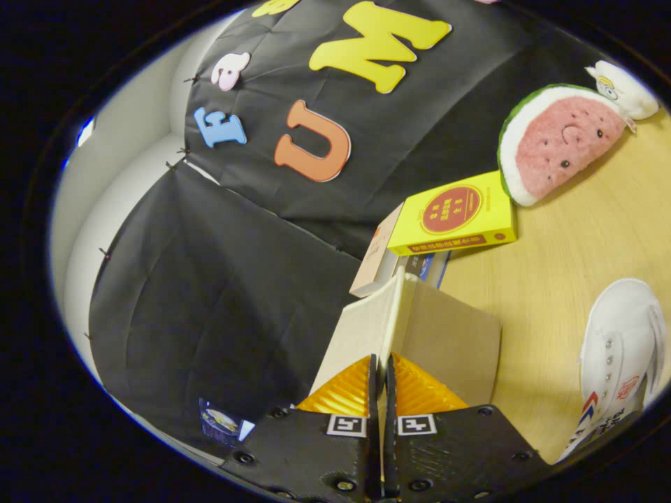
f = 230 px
Query: So is the wooden table at <562, 265> further from the camera than 37 cm, would you say?
[a] No
[b] Yes
Result: a
Query: Tell me the distance from the viewpoint to the surface at <278, 249>.
[a] 240.7 cm
[b] 51.2 cm
[c] 111.0 cm
Result: c
Query: What's nearer the camera in this picture, the surface at <388, 221> or the surface at <267, 253>?
[a] the surface at <388, 221>
[b] the surface at <267, 253>
Result: a
Query: What's the camera's distance to the surface at <272, 343>?
[a] 95.5 cm
[b] 61.6 cm
Result: a
Query: In this picture, how far from the camera is the surface at <452, 155>?
[a] 82.5 cm
[b] 34.7 cm
[c] 53.5 cm
Result: c
